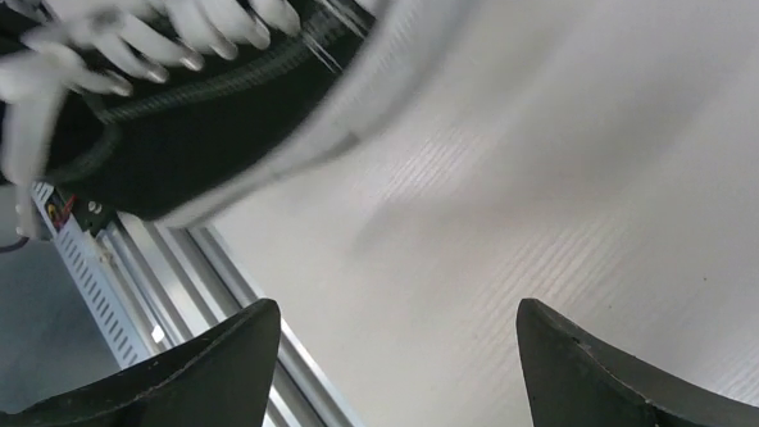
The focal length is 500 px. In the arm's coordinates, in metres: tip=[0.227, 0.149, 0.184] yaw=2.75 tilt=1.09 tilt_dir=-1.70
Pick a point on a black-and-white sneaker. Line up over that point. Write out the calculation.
Black-and-white sneaker: pixel (235, 69)
Going straight down, the gripper lands at: (526, 314)
Gap right in the picture ~ -0.055 m
Gap up in the picture ~ 0.081 m
Picture right, in the arm's axes = (cos(yaw), sin(yaw)) = (cos(2.75), sin(2.75)) = (-0.924, 0.382)
Picture up, in the arm's axes = (-sin(yaw), cos(yaw)) = (-0.382, -0.924)
Move = gap right * picture right + gap up * picture up = -0.055 * (-0.924, 0.382) + 0.081 * (-0.382, -0.924) = (0.020, -0.096) m
Target = tip + move = (0.227, 0.149) + (0.020, -0.096) = (0.247, 0.053) m
Distance to move = sqrt(0.020**2 + (-0.096)**2) = 0.098 m
Already lined up (within 0.02 m)? 0.098 >= 0.02, so no
